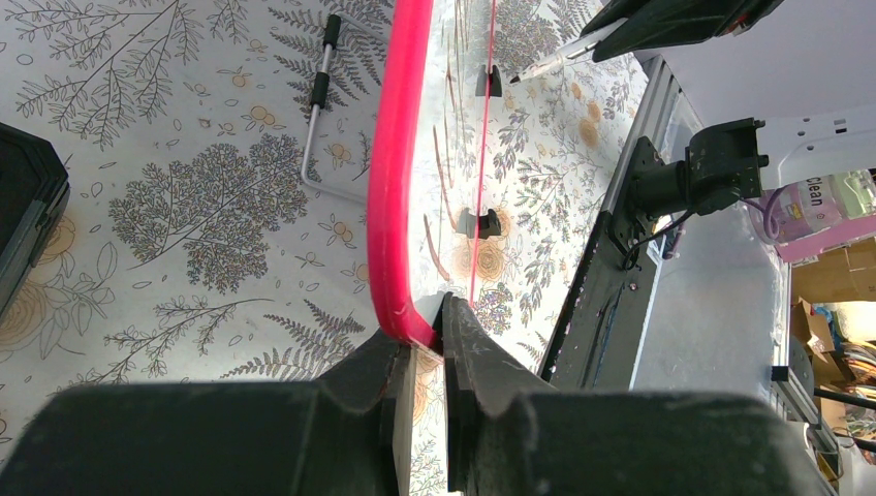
### Does the black grip located at (320, 86) sit on the left-hand side of the gripper in this picture? Write 1 for yes and 0 for no.
1

### Does the cloth located at (155, 155) sit on the left-hand side of the gripper in this picture? Write 1 for yes and 0 for no.
1

### Forward distance along the approach axis, fingertips to the cloth located at (155, 155) (cm)? Reply in plain English.
Measured along the approach axis, the fingertips are short of the cloth located at (155, 155) by 12.9 cm.

### gripper pushed 30 cm where it points... still short of the black grip located at (320, 86)? Write 1 for yes and 0 for no.
0

